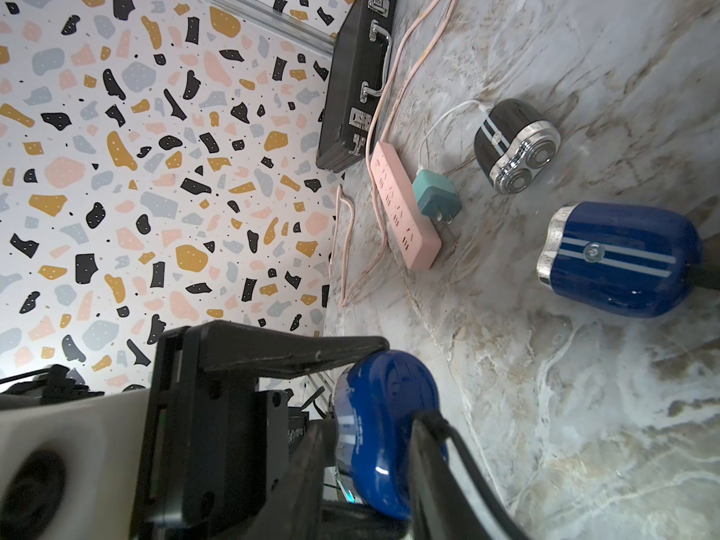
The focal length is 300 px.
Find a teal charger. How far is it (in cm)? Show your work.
Location: (438, 201)
Opposite edges: (412, 183), (460, 209)
Apparent span = sqrt((460 - 412)^2 + (209 - 183)^2) = 55 px
Real span: about 5.7 cm
Depth = focal length * real span / apparent span = 300 * 5.7 / 55 = 31.1 cm
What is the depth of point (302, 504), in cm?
6.6
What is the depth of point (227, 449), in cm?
14.0
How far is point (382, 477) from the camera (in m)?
0.102
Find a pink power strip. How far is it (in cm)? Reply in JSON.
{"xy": [414, 231], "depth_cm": 34.1}
